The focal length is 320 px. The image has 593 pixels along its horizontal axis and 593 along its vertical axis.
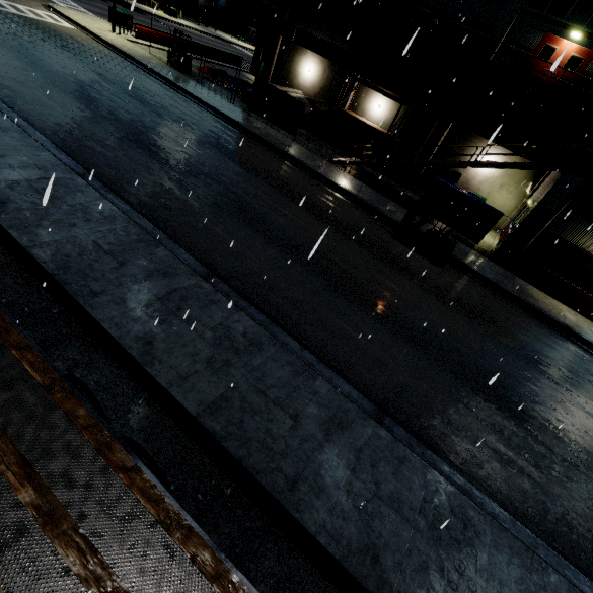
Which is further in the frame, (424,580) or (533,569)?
(533,569)

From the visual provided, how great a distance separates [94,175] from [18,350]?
25.7 feet

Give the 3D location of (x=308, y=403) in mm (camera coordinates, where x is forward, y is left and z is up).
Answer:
(6167, -232, -2067)

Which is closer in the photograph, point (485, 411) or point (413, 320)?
point (485, 411)

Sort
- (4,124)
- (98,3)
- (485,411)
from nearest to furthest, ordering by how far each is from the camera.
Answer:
(485,411) → (4,124) → (98,3)

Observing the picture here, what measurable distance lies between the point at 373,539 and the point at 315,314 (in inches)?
201

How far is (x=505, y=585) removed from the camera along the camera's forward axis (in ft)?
16.2

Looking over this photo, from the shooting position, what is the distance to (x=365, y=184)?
19393mm

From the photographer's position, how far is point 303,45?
25523 mm

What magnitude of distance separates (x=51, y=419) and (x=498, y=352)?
39.2 feet

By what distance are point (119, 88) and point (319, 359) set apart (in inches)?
716

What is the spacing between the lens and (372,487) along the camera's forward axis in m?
5.37

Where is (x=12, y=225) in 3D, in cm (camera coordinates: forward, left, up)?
(686, 597, 148)

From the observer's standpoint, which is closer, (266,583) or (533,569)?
(266,583)

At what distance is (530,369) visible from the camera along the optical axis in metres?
10.8

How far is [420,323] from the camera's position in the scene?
10.4m

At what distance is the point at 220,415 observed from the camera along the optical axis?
5362 millimetres

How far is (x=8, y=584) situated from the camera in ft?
8.12

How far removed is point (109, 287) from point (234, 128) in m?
15.9

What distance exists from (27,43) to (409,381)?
24298 mm

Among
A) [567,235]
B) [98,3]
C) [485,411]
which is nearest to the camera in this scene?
[485,411]

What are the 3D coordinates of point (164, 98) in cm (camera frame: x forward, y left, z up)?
(1852, 742, 1110)

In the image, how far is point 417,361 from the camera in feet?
29.0
